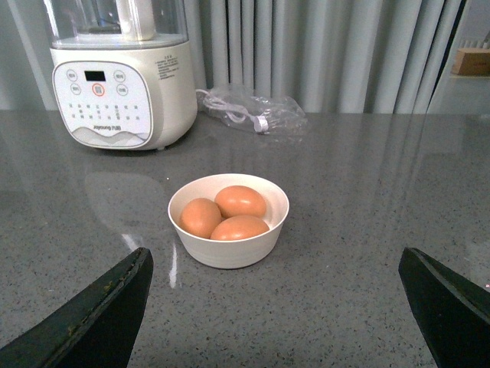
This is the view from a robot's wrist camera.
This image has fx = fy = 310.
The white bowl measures 11.4 centimetres across.
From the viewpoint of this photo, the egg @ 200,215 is 29.7 centimetres away.
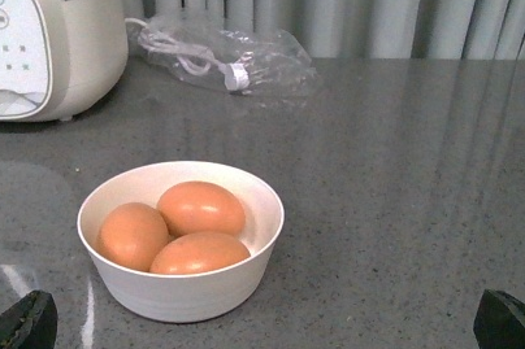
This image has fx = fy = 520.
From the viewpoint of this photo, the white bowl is 26.5 centimetres away.
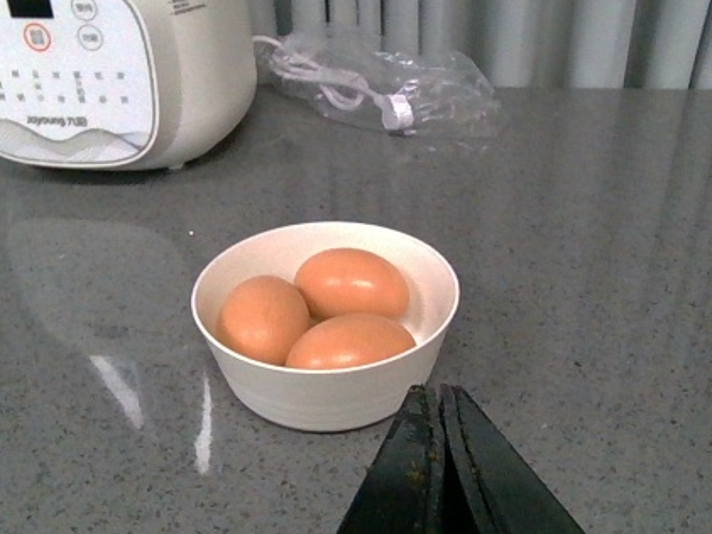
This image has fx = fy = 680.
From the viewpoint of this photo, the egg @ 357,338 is 27.7 centimetres away.
